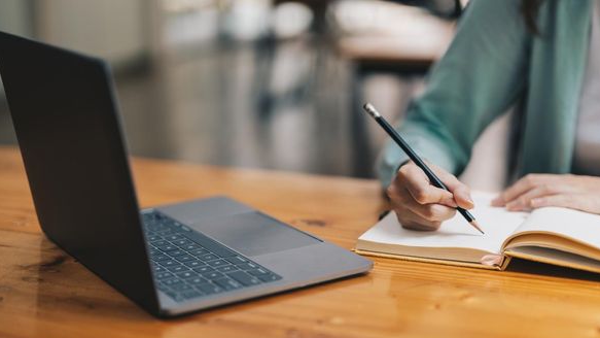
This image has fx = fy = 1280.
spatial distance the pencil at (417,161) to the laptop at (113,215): 0.33 meters
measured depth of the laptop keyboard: 1.11 meters
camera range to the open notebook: 1.13 meters
